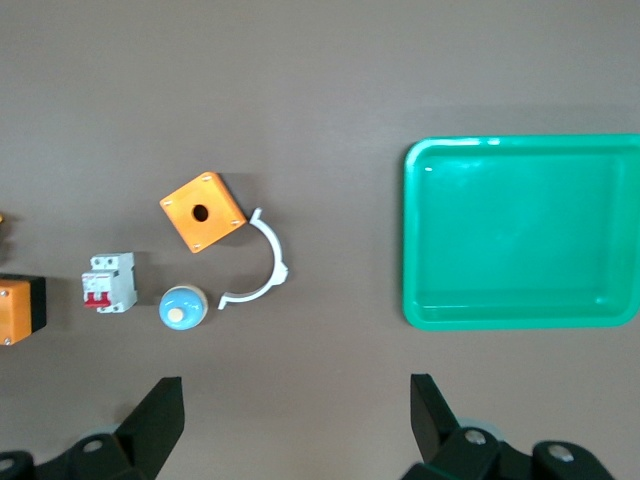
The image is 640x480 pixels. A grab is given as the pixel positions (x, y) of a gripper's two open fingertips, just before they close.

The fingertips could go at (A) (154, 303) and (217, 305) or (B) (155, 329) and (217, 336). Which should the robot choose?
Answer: A

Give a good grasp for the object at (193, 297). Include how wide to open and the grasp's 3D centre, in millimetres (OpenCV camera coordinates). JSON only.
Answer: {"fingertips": [[164, 284], [207, 325]], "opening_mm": 83, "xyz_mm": [-194, 90, 549]}

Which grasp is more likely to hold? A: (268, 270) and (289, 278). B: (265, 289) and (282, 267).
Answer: A

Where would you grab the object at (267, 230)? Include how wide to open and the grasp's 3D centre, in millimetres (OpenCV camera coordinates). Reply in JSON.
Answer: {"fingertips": [[266, 268], [292, 278]], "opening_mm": 39, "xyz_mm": [-61, 45, 549]}

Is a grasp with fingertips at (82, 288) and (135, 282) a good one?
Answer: Yes

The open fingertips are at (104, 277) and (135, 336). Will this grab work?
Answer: No

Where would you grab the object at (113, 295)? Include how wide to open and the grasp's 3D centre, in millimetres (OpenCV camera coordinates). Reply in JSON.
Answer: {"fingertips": [[82, 290], [137, 292]], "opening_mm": 75, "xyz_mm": [-286, 67, 517]}

